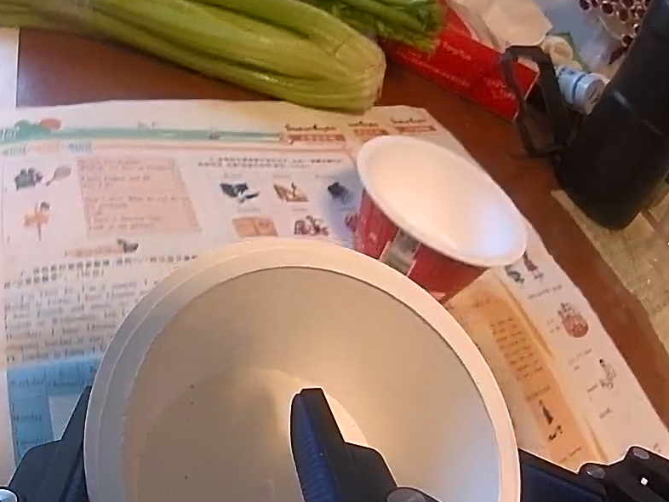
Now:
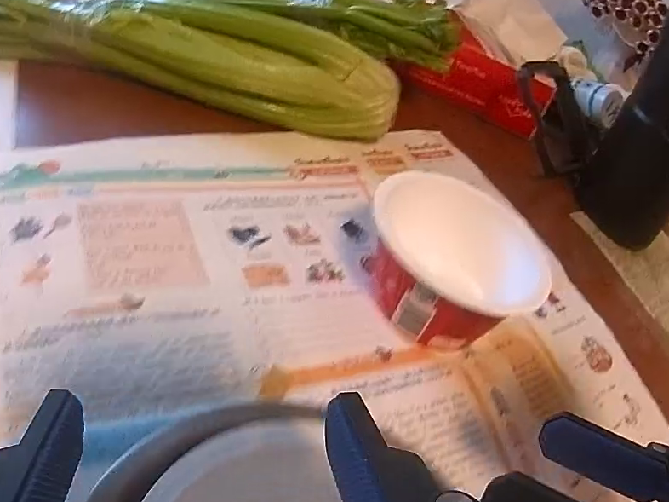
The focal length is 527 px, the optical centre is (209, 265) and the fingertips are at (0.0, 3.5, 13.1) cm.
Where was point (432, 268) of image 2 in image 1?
[413, 220]
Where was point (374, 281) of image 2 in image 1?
[357, 235]
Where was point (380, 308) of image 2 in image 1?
[363, 259]
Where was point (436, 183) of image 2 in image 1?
[418, 147]
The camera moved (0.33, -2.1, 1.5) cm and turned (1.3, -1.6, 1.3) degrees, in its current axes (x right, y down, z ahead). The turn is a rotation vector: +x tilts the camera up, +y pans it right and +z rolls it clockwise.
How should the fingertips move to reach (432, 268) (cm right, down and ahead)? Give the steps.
Same point in image 1: (413, 220)
Lens distortion: too large to triangulate
Estimated depth: about 29.2 cm
Right of the camera: about 13.2 cm
Down from the camera: about 0.2 cm
Offset = (right, down, depth) - fingertips = (13.2, 0.2, 29.2) - (0.0, 3.5, 13.1) = (13.2, -3.3, 16.1) cm
Would closing now pinch that exact spot? no
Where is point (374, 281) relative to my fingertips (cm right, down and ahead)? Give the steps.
Same point in image 1: (357, 235)
Lens distortion: small
With the camera's turn undone = (357, 235) rotated by (-1.3, 1.6, -1.3) degrees = (372, 243)
Parallax in y = 243 - 281 = -38 px
Pixels from centre = 243 - 265 = -22 px
Depth = (focal length * move down - pixels from centre * move ahead) / parallax = (527 * (-2.1) - (-22) * 1.5) / (-38) = (-1106.7 - (-33)) / (-38) = -1073.7 / (-38) = 28.3 cm
Right of the camera: about 9.2 cm
Down from the camera: about 0.9 cm
Offset = (right, down, depth) - fingertips = (9.2, 0.9, 28.3) - (0.0, 3.5, 13.1) = (9.2, -2.6, 15.2) cm
Would closing now pinch that exact spot? no
